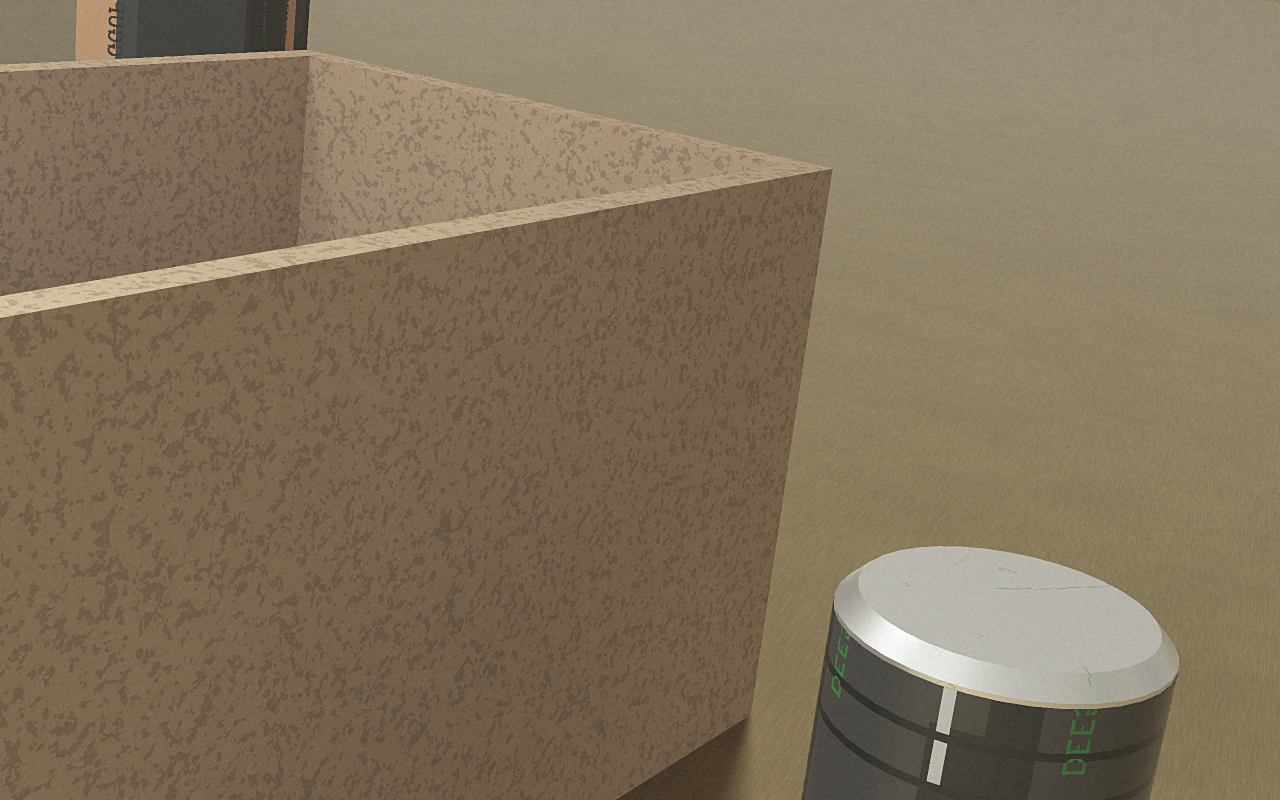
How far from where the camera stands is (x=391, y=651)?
0.408m

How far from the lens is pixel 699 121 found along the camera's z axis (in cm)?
168.5

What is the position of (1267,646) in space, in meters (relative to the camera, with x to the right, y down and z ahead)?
(0.226, 0.089, 0.671)

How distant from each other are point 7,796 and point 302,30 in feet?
1.814

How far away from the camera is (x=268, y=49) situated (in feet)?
2.430

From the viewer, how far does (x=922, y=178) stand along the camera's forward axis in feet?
5.036

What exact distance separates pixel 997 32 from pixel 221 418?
268.8 centimetres

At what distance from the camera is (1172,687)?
0.346 m

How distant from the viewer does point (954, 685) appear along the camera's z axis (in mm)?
331

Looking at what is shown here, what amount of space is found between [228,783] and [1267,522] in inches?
21.91

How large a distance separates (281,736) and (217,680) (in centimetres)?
2.7

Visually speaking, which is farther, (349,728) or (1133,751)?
(349,728)

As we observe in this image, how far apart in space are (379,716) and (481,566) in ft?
0.137

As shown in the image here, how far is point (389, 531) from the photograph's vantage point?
1.298 feet

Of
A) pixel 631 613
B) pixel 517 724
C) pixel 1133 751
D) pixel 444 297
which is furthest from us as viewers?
pixel 631 613

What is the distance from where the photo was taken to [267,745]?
380 millimetres

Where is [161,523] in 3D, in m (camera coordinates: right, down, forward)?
(-0.087, 0.022, 0.338)

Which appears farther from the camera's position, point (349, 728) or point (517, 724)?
point (517, 724)

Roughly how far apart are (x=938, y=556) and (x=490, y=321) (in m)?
0.109

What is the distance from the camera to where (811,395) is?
0.904 m

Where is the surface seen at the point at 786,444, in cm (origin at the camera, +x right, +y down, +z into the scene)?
(4.3, 1.3, 54.3)

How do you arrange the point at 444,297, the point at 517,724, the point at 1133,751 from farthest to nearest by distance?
1. the point at 517,724
2. the point at 444,297
3. the point at 1133,751

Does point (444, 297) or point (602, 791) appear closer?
point (444, 297)
